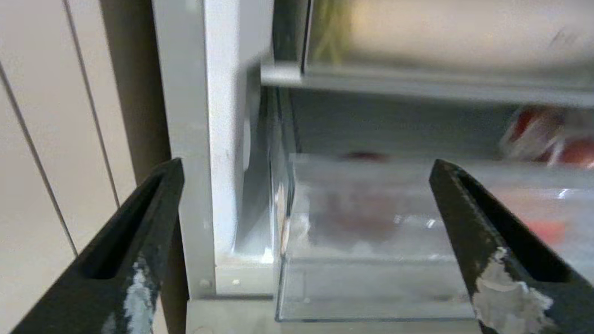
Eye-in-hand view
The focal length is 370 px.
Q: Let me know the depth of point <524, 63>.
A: 31.4 cm
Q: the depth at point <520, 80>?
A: 32.2 cm
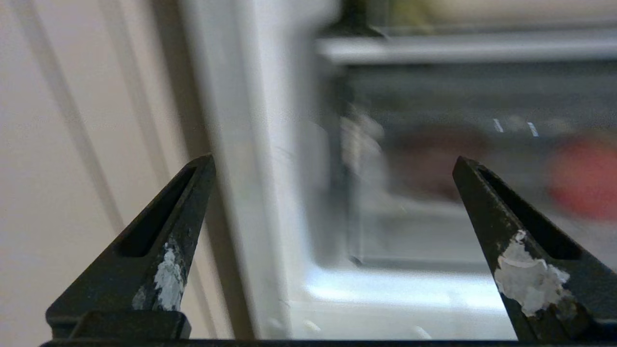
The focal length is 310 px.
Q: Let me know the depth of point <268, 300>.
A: 26.4 cm
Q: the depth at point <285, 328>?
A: 27.2 cm
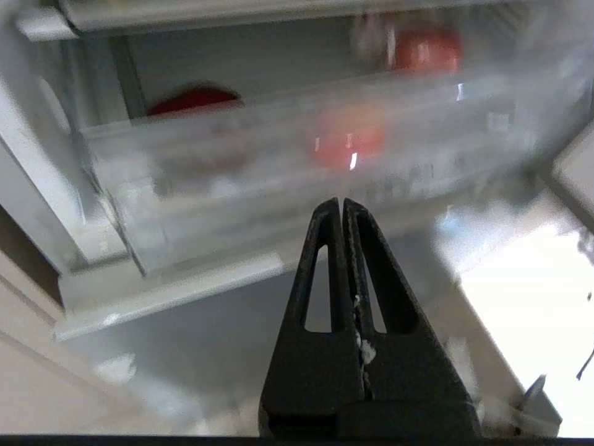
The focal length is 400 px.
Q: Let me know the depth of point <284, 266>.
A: 42.5 cm
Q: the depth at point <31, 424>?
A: 59.5 cm
